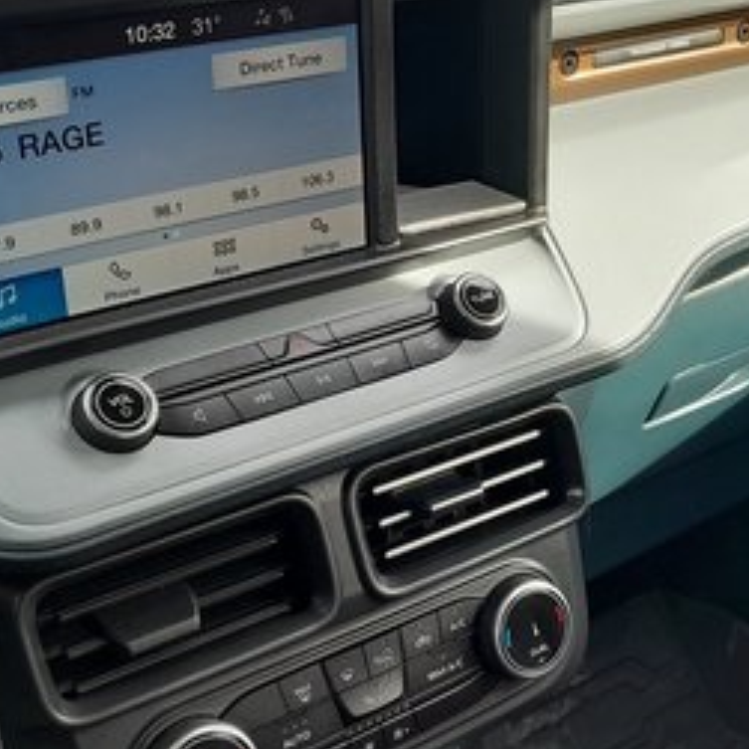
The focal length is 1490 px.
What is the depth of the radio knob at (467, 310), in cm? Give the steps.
Edge pixels: (435, 305), (508, 305)
Actual span ~ 3.1 cm
Span in pixels = 508 - 435 = 73 px
Depth = focal length * actual span / span in pixels = 1490 * 3.1 / 73 = 63.3 cm
